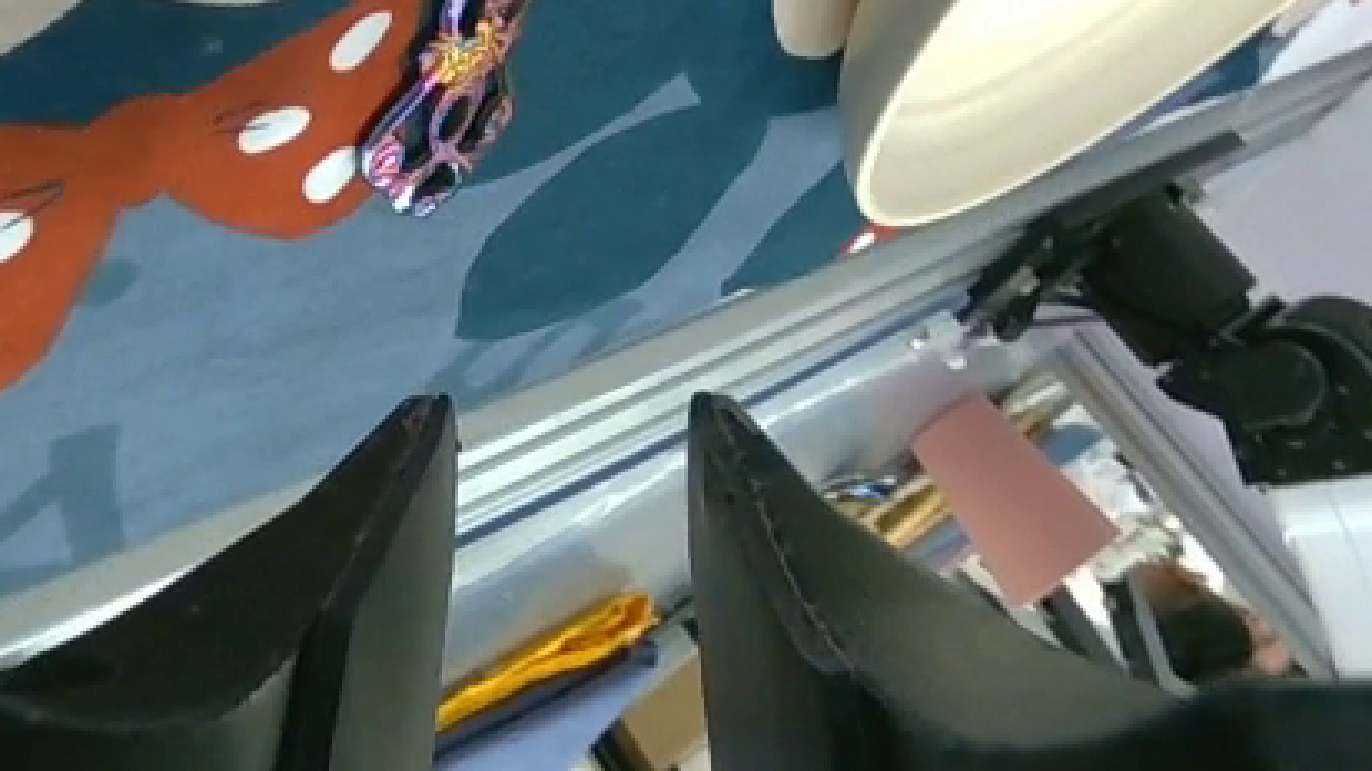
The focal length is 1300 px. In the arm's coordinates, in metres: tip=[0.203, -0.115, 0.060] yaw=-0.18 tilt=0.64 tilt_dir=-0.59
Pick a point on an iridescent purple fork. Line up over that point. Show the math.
Iridescent purple fork: pixel (450, 117)
Where the gripper would land: (357, 126)
Offset right in the image ~ 0.013 m
Offset up in the image ~ -0.008 m
Image right, in the arm's axes = (cos(yaw), sin(yaw)) = (cos(-0.18), sin(-0.18)) = (0.984, -0.179)
Image up, in the arm's axes = (-sin(yaw), cos(yaw)) = (0.179, 0.984)
Move = offset right * image right + offset up * image up = 0.013 * (0.984, -0.179) + (-0.008) * (0.179, 0.984) = (0.011, -0.010) m
Goal = tip + move = (0.203, -0.115) + (0.011, -0.010) = (0.214, -0.125) m
Distance to move = sqrt(0.011**2 + (-0.010)**2) = 0.015 m
Lined up already (within 0.02 m)? 0.015 < 0.02, so yes
